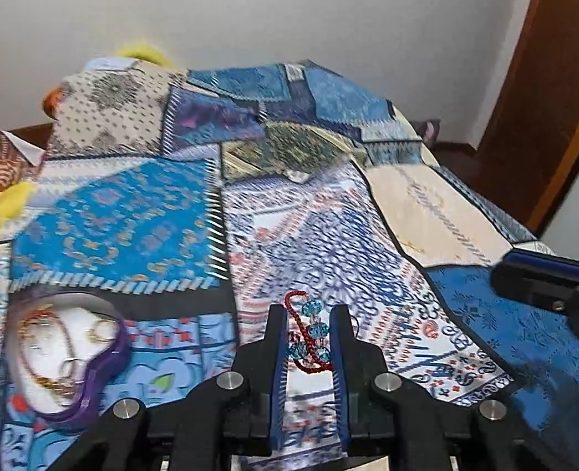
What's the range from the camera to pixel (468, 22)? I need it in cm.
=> 146.8
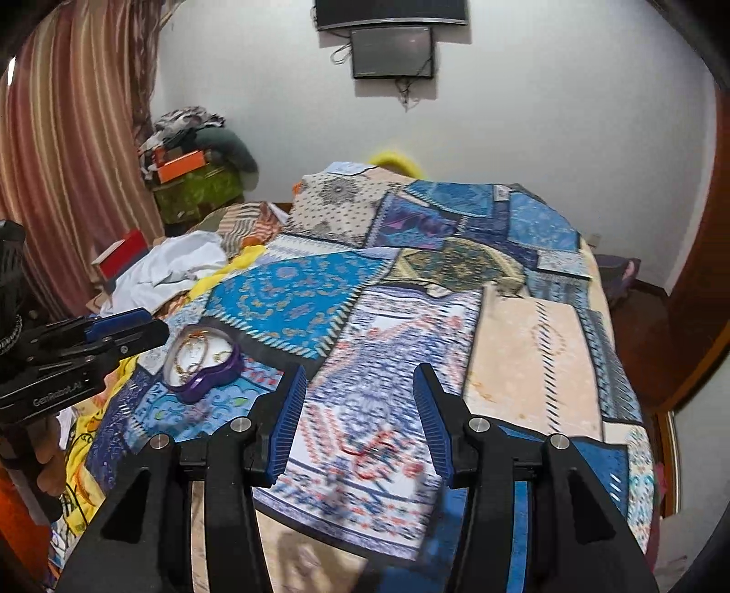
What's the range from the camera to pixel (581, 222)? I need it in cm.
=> 116.5
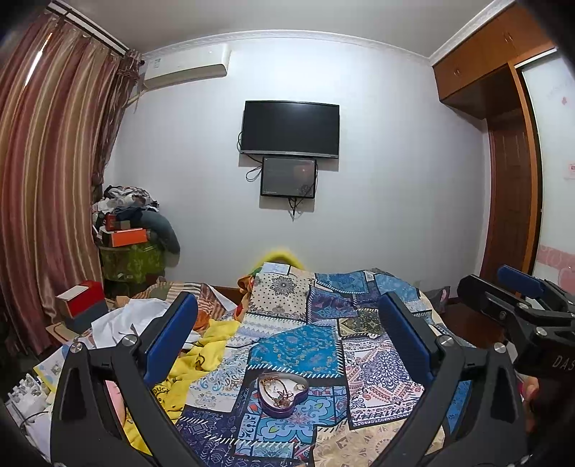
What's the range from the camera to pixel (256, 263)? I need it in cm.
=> 174.2
